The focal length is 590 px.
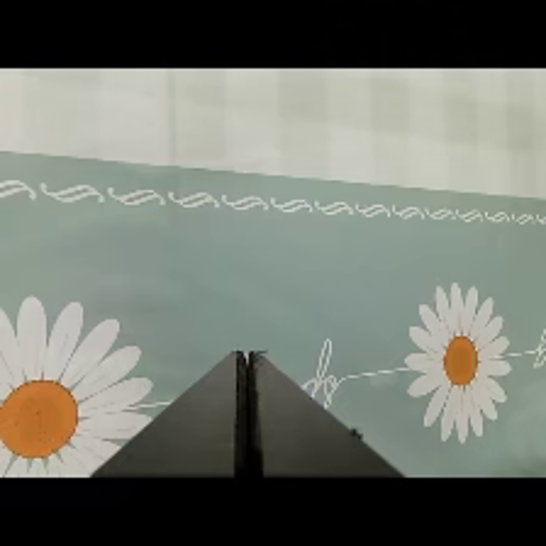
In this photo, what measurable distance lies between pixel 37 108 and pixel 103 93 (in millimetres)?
37

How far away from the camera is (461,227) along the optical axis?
1.533 feet

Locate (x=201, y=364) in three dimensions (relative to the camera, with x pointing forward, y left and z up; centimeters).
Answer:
(34.0, 3.1, -4.8)

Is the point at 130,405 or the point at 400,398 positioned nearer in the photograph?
the point at 130,405

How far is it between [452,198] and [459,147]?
4.4cm

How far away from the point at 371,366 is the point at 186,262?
0.156m

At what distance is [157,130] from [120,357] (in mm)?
130

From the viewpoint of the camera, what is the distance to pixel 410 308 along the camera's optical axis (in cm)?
43.1

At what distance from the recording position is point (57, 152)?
30.5 centimetres

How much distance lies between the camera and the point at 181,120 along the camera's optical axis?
343mm

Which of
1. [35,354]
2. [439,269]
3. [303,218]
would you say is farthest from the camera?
[439,269]

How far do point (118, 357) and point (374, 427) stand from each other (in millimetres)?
190

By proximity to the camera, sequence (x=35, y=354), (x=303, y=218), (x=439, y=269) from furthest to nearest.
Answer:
(x=439, y=269), (x=303, y=218), (x=35, y=354)

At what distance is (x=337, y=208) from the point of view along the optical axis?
402mm

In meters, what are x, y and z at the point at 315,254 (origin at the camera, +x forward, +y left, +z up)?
(0.389, -0.041, 0.018)

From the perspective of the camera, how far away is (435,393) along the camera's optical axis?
43.9 centimetres

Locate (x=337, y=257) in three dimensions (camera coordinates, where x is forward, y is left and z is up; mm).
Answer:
(399, -57, 17)

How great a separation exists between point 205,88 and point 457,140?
0.740 feet

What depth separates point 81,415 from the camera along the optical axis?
302mm

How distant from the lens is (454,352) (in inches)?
17.86

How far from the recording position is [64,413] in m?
0.298

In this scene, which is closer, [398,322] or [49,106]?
[49,106]
